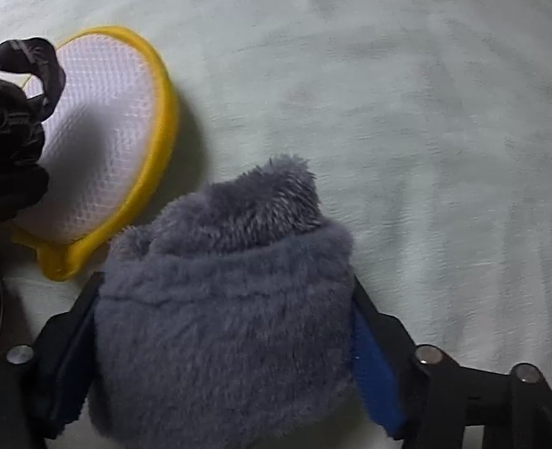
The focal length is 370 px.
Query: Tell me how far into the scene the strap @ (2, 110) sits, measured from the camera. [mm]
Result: about 94 millimeters
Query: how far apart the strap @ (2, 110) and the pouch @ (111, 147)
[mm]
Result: about 44 millimeters
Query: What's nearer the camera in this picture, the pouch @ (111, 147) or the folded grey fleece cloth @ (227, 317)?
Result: the folded grey fleece cloth
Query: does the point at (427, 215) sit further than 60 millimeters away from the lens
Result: yes
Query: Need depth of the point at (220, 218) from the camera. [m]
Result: about 0.096 meters
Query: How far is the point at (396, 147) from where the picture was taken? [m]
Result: about 0.140 meters
